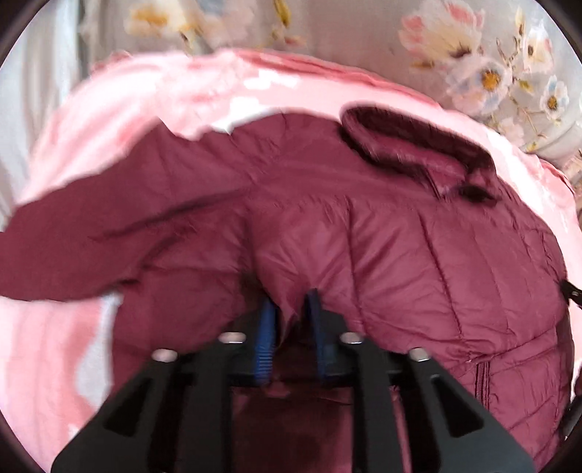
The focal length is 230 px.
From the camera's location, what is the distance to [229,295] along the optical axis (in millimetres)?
126

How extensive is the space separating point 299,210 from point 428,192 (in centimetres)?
14.6

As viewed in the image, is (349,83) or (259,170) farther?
(349,83)

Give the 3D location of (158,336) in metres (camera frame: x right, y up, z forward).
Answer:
(-0.077, -0.058, 0.105)

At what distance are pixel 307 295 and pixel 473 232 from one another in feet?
0.623

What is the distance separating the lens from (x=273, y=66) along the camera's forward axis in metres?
0.356

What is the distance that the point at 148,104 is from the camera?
23.0 cm

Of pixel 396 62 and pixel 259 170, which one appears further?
pixel 396 62

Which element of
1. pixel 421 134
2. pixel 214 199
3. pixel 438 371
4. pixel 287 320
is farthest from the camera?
pixel 421 134

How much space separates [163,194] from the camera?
159 mm

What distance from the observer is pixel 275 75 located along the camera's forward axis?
1.141 ft

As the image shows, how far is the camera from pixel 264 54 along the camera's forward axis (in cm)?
34.4

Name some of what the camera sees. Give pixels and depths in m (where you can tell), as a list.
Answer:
- pink blanket (64,346)
- maroon quilted jacket (401,247): 0.154 m

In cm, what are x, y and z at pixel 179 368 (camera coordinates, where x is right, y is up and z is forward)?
(-3.9, -4.5, 6.1)

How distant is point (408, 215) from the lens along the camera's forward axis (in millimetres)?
177

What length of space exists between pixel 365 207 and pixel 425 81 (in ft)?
1.358

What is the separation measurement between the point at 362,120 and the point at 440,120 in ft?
0.740

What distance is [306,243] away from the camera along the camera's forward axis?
141 millimetres
